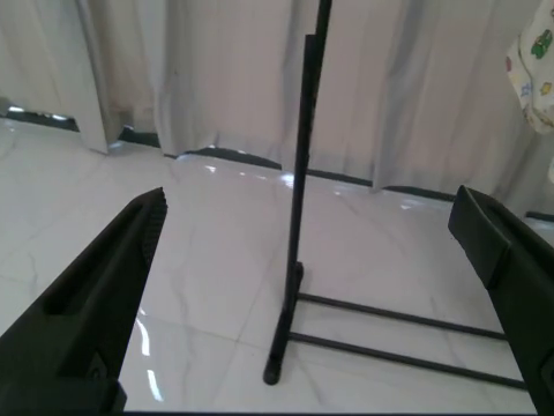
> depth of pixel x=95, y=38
About 152.5 cm.
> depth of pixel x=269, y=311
About 106.8 cm.
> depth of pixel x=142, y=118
About 178.4 cm.
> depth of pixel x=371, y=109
About 150.8 cm.
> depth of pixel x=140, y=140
About 182.6 cm.
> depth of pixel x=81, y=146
About 176.9 cm.
